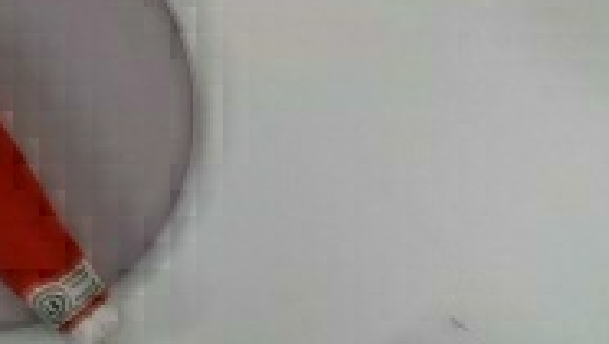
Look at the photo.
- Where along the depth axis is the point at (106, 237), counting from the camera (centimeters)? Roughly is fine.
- The camera sees the point at (106, 237) at a depth of 50 cm.
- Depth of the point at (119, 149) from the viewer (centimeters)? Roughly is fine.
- The picture puts the point at (119, 149) at a depth of 50 cm.
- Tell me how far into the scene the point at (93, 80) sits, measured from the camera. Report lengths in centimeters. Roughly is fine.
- Along the camera's viewing axis, the point at (93, 80) is 50 cm out.
